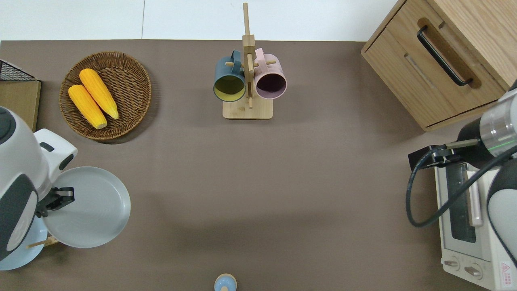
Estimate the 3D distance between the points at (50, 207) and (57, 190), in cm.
5.9
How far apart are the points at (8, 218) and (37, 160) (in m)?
0.087
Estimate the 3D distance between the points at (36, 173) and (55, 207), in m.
0.197
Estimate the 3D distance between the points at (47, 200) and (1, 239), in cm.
18.9
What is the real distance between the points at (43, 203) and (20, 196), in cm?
17.1
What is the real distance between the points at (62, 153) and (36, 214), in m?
0.192
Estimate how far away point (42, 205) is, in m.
0.461
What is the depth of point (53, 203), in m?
0.543
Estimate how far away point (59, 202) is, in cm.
53.3
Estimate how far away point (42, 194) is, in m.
0.421
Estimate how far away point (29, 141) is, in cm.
33.2
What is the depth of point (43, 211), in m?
0.538
